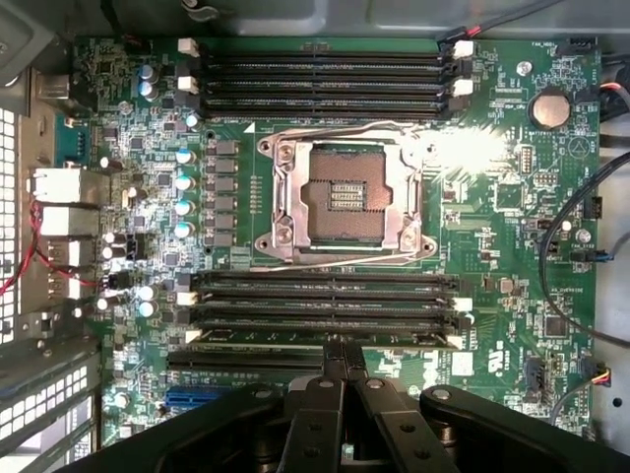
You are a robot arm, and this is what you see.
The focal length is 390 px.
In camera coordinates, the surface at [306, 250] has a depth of 219 millimeters.
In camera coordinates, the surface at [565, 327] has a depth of 218 millimeters.
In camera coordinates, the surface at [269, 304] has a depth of 221 millimeters.
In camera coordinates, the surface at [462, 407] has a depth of 94 millimeters.
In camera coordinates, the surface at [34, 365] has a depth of 186 millimeters.
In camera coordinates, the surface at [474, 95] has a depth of 217 millimeters.
